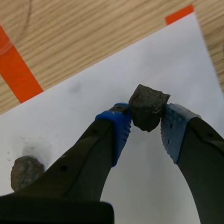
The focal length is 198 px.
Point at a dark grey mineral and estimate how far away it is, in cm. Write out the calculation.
Location: (147, 106)
Opposite edges: (128, 101), (162, 115)
Apparent size = sqrt((162 - 128)**2 + (115 - 101)**2) = 37 px
Actual size ~ 2.5 cm
Depth = focal length * actual size / apparent size = 198 * 2.5 / 37 = 13.4 cm
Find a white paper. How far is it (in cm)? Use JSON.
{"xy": [88, 106], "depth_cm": 14.3}
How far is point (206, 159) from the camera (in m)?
0.093
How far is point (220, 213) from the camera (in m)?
0.082
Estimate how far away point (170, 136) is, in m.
0.131
